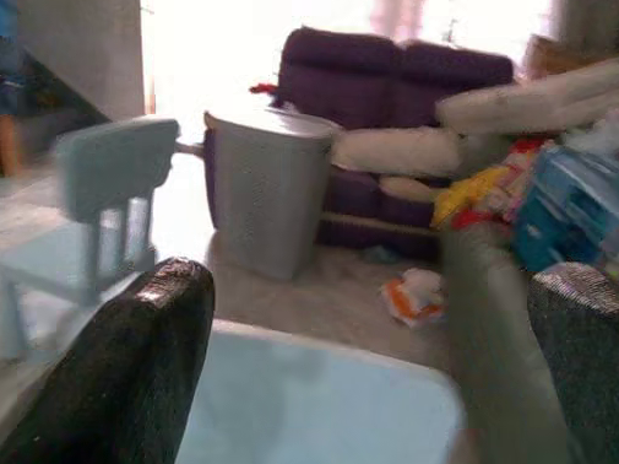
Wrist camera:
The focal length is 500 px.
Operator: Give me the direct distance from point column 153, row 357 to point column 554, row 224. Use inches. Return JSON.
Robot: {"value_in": 35.6}
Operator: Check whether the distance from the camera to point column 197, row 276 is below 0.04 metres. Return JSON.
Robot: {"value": false}
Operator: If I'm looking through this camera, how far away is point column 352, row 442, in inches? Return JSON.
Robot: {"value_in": 15.8}
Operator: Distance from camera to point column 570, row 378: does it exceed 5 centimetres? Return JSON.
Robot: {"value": true}
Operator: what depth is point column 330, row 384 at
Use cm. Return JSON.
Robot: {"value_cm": 39.8}
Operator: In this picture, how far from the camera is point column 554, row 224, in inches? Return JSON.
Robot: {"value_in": 33.6}
